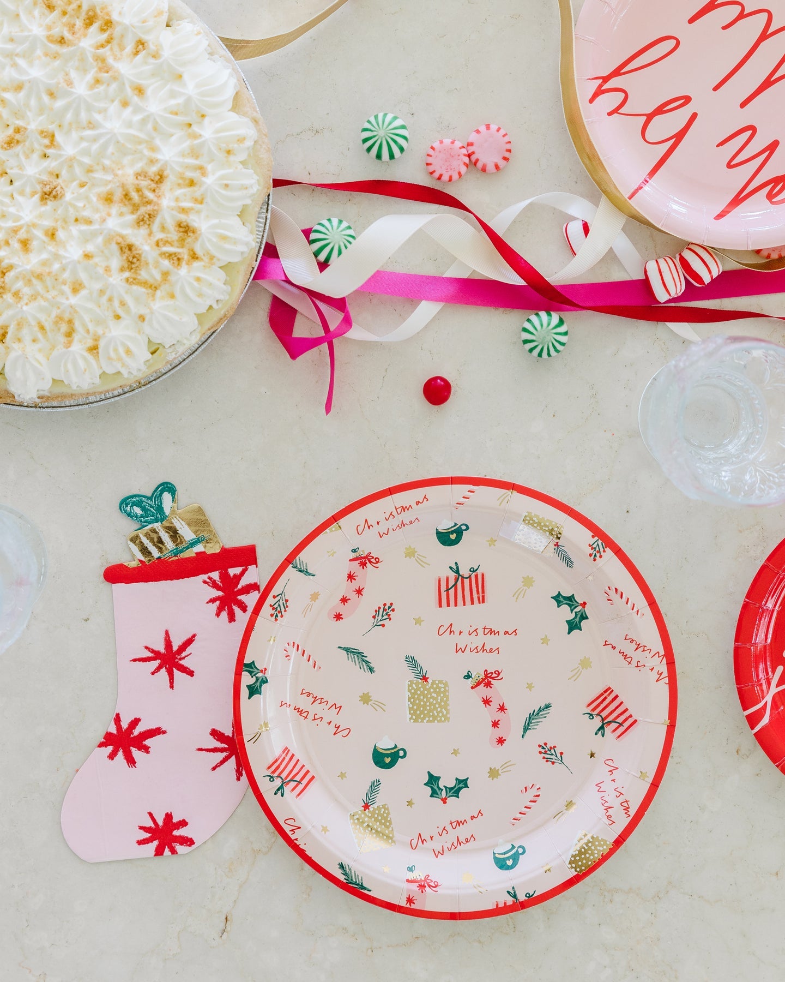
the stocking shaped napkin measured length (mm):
187
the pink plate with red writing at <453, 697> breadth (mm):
228
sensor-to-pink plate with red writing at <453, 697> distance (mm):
443
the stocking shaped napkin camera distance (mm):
447
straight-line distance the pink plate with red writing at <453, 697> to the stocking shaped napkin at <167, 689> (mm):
152
